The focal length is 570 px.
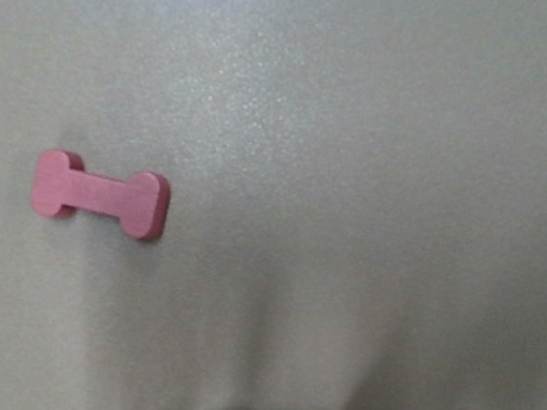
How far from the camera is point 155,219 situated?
0.471 feet

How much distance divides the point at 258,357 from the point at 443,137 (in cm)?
7.5

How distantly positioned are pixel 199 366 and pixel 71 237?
4.8cm

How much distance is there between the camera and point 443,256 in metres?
0.146

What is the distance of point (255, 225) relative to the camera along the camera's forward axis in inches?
5.83

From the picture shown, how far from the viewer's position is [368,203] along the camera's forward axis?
14.7cm

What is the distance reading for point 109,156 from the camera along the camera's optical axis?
0.491 ft

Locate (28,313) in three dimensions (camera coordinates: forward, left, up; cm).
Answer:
(15.0, 6.6, -2.9)

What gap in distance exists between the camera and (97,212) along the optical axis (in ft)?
0.466

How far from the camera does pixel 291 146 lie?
0.485 ft

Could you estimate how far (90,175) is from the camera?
142 mm

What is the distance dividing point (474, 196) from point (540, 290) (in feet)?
0.099

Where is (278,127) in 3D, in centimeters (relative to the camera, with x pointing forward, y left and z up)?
(14.8, -0.1, 2.0)

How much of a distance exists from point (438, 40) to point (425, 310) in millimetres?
69

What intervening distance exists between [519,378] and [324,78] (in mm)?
93

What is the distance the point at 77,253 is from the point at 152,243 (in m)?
0.020

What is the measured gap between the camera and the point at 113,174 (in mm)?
149

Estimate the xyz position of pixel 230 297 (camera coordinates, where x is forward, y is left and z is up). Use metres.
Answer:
(0.148, 0.011, -0.024)
